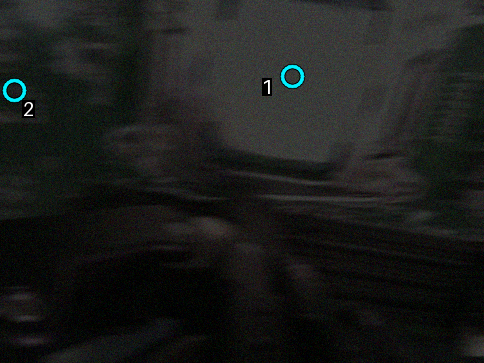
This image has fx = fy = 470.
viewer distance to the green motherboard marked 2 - 14.8 cm
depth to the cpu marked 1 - 13.3 cm
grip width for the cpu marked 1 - 4.4 cm
